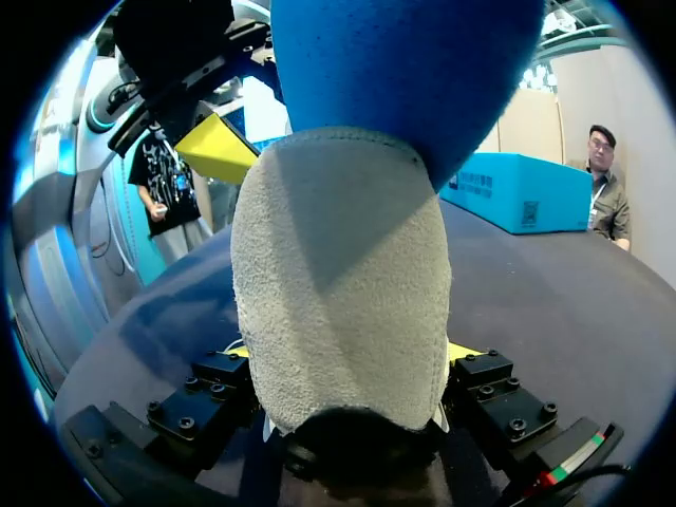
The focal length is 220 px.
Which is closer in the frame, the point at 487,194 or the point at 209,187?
the point at 487,194

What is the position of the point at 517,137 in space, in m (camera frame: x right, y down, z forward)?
(1.757, -1.307, 1.629)

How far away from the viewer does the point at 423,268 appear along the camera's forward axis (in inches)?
2.22

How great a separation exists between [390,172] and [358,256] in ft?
0.075

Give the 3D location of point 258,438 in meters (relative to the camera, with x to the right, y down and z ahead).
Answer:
(-0.052, 0.098, 0.083)

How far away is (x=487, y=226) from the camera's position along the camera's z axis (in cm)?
36.0

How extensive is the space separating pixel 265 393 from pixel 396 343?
0.044 meters

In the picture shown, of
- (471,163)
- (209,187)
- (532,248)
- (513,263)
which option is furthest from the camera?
(209,187)

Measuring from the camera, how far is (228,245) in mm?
396

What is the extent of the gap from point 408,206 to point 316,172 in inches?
0.99

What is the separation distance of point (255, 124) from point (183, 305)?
1.823 m

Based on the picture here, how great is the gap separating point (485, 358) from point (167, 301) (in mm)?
331

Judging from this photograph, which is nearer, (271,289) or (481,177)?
(271,289)

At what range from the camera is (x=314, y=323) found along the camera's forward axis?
0.173 ft

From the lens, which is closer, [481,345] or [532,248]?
[481,345]

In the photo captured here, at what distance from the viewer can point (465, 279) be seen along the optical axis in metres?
0.214

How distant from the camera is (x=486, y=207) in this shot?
1.271ft

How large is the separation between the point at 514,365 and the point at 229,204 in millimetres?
2497

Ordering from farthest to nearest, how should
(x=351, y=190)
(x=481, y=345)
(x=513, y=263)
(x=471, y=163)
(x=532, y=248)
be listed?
(x=471, y=163)
(x=532, y=248)
(x=513, y=263)
(x=481, y=345)
(x=351, y=190)

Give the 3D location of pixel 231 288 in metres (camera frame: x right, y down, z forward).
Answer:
(-0.145, 0.035, 0.238)

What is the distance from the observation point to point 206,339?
0.513 ft

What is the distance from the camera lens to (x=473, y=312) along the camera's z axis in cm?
16.5

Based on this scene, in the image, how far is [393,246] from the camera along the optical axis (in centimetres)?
5.4
